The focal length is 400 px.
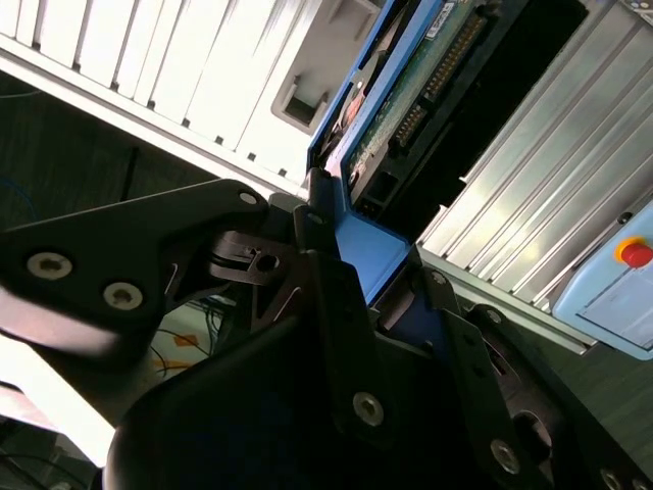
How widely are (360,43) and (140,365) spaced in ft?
1.301

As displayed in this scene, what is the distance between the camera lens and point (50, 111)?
4.081 feet

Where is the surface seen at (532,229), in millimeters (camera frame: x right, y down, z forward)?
(263, -18, 512)

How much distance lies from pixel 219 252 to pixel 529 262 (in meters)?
0.525

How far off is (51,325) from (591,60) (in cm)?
51.3

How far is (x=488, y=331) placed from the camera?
0.120 m

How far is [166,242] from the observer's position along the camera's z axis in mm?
85

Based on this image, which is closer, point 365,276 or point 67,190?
point 365,276

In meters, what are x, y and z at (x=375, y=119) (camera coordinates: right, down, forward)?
(0.019, -0.048, 0.156)

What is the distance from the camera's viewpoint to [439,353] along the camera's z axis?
0.094m

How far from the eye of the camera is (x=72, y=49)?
1.333 ft

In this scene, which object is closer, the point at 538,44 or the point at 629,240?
the point at 538,44

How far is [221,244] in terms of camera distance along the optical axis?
0.343 ft

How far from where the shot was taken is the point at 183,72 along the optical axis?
419 mm

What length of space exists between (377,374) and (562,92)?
1.538 ft

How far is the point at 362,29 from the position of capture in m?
0.386

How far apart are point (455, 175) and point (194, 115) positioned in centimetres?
38.3

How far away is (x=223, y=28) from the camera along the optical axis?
397 mm

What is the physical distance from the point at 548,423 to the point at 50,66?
1.692 ft

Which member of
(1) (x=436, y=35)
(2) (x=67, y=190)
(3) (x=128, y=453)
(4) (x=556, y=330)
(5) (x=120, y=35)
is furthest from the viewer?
(2) (x=67, y=190)

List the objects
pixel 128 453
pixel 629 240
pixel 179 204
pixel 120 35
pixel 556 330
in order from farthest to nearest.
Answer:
pixel 556 330 → pixel 629 240 → pixel 120 35 → pixel 179 204 → pixel 128 453

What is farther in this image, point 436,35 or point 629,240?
point 629,240

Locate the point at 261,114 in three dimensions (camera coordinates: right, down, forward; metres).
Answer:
(-0.070, -0.140, 0.441)
